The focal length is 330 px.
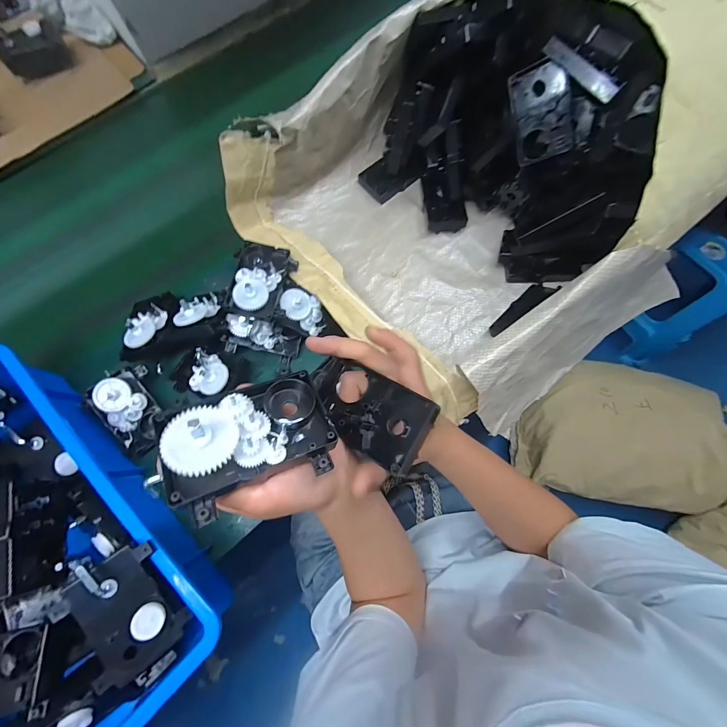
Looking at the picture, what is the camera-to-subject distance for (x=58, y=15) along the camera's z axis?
640mm

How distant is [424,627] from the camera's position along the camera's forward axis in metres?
0.377

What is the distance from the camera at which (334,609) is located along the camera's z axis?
437mm

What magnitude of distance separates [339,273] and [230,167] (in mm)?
184

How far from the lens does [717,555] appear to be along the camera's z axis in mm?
899

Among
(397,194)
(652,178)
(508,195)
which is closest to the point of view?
(652,178)

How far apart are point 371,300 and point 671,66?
0.375m

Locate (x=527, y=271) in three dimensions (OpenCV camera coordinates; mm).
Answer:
(241, -136, 485)

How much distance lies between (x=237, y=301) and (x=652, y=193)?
1.485 feet

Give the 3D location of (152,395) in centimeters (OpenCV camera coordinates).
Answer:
(-27.7, 4.2, 43.4)

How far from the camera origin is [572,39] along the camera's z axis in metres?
0.369

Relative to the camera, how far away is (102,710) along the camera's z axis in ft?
1.089

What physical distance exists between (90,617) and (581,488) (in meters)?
1.110

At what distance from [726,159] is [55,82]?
1.063 m

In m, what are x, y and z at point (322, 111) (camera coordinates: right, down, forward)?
(-0.049, -0.302, 0.396)

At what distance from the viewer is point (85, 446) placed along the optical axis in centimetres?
36.2

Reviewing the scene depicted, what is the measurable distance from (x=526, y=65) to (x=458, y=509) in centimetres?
58.0

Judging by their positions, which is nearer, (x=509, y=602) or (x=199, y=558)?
(x=509, y=602)

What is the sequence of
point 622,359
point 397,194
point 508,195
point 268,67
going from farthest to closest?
point 622,359
point 268,67
point 397,194
point 508,195

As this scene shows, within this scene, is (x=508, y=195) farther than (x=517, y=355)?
Yes

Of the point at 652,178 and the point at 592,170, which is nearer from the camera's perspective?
the point at 652,178

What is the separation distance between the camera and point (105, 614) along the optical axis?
0.297 m

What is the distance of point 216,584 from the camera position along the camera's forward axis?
0.392 meters
